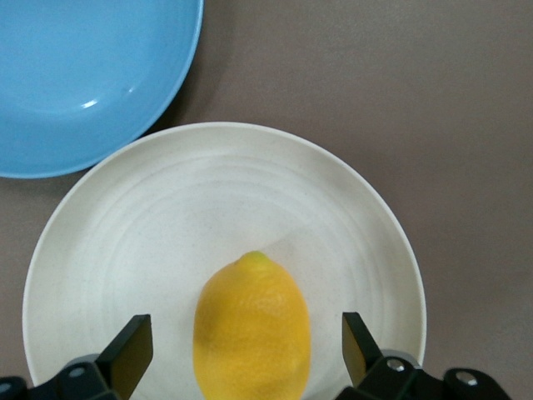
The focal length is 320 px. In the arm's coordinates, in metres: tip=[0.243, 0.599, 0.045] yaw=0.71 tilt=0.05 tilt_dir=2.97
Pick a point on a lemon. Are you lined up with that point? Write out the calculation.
Lemon: pixel (251, 326)
Spot straight below the gripper: (247, 318)
Offset right in the image ≈ 0.002 m
Offset up in the image ≈ -0.003 m
Image right, in the arm's axes = (cos(yaw), sin(yaw)) = (cos(0.71), sin(0.71)) = (0.758, 0.652)
Image up, in the arm's axes = (-sin(yaw), cos(yaw)) = (-0.652, 0.758)
Move = offset right × image right + offset up × image up = 0.002 × (0.758, 0.652) + (-0.003) × (-0.652, 0.758) = (0.003, -0.001) m
Target = tip + move = (0.243, 0.599) + (0.003, -0.001) = (0.246, 0.598) m
Length of the move = √(0.003² + (-0.001)²) = 0.003 m
Lined up (within 0.02 m)? 0.003 < 0.02, so yes
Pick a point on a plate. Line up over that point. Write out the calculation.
Plate: pixel (208, 200)
Spot straight below the gripper: (247, 318)
Offset right in the image ≈ -0.026 m
Offset up in the image ≈ 0.058 m
Image right, in the arm's axes = (cos(yaw), sin(yaw)) = (cos(0.71), sin(0.71)) = (0.758, 0.652)
Image up, in the arm's axes = (-sin(yaw), cos(yaw)) = (-0.652, 0.758)
Move = offset right × image right + offset up × image up = -0.026 × (0.758, 0.652) + 0.058 × (-0.652, 0.758) = (-0.058, 0.027) m
Target = tip + move = (0.243, 0.599) + (-0.058, 0.027) = (0.185, 0.626) m
Length of the move = √((-0.058)² + 0.027²) = 0.064 m
Lined up before the move (within 0.02 m)? 0.064 ≥ 0.02, so no
